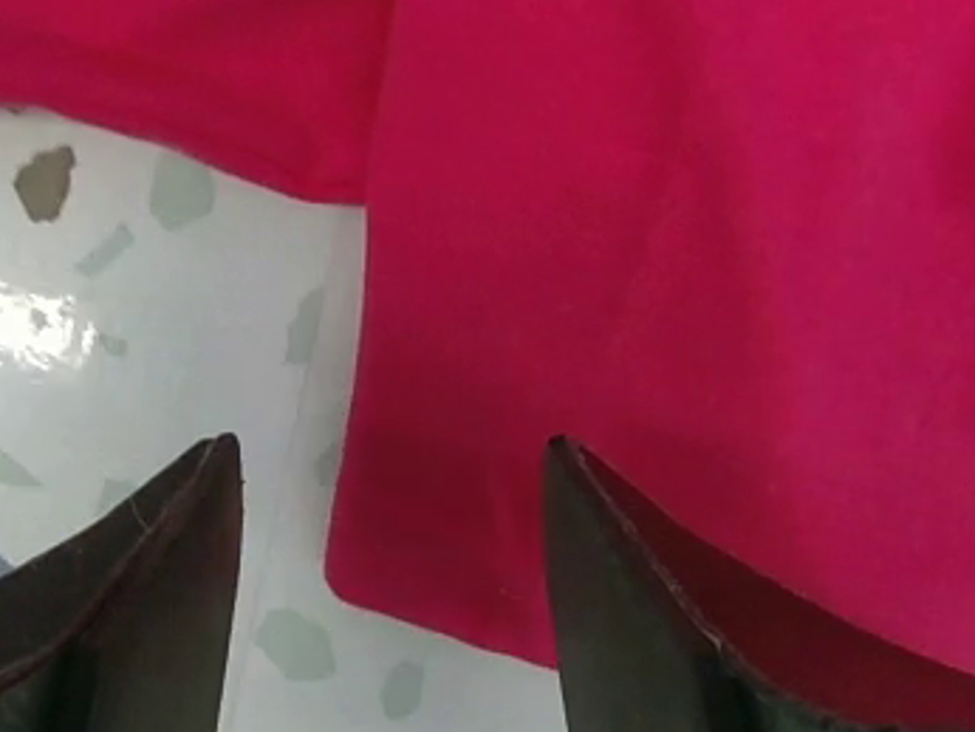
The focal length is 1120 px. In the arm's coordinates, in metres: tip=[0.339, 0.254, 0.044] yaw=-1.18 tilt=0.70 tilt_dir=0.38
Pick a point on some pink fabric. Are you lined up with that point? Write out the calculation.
Pink fabric: pixel (767, 18)
Where the gripper would land, going straight down: (389, 418)
Error right in the image: about 0.054 m
Error up in the image: about 0.060 m
Image right, in the arm's axes = (cos(yaw), sin(yaw)) = (cos(-1.18), sin(-1.18)) = (0.381, -0.925)
Image up, in the arm's axes = (-sin(yaw), cos(yaw)) = (0.925, 0.381)
Move = error right * image right + error up * image up = 0.054 * (0.381, -0.925) + 0.060 * (0.925, 0.381) = (0.076, -0.027) m
Goal = tip + move = (0.339, 0.254) + (0.076, -0.027) = (0.415, 0.227) m
Length of the move = sqrt(0.076^2 + (-0.027)^2) = 0.081 m
Lined up (within 0.02 m)? 0.081 >= 0.02, so no
